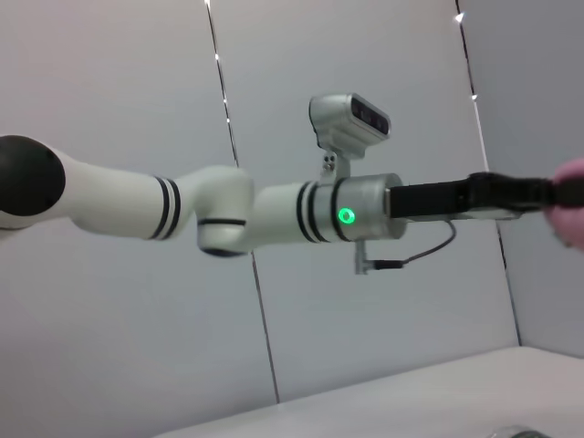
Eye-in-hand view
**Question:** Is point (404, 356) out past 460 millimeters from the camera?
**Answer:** Yes

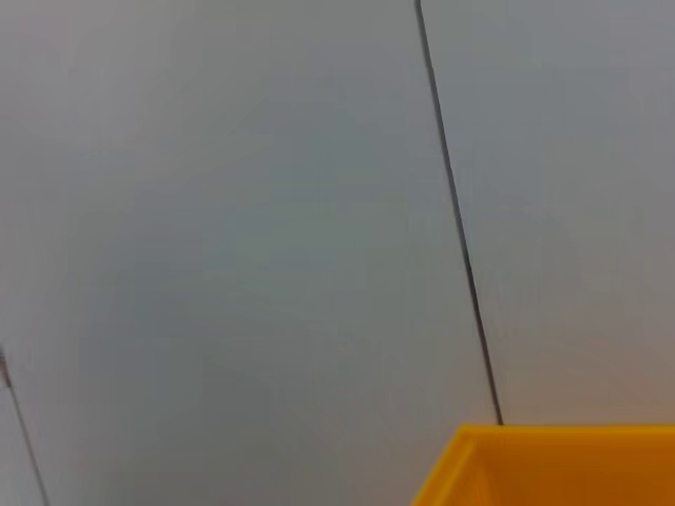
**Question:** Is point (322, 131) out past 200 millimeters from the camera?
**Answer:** Yes

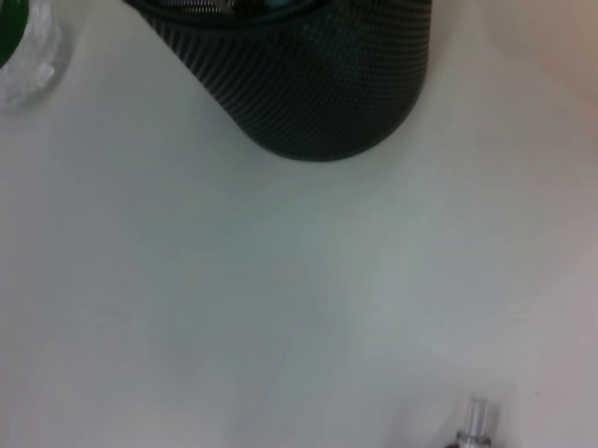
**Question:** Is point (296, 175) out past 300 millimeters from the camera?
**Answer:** No

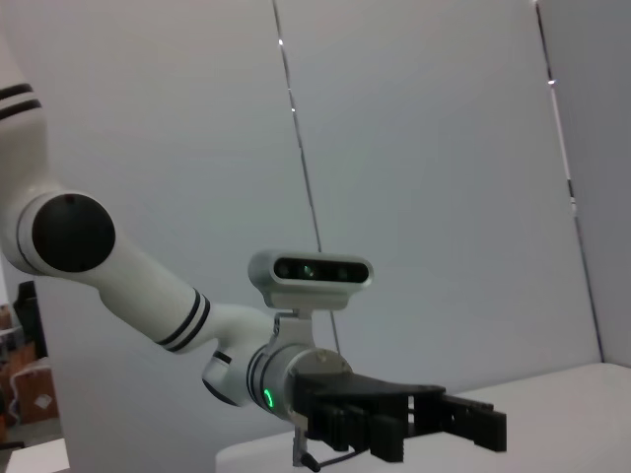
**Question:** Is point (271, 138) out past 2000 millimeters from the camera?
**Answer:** No

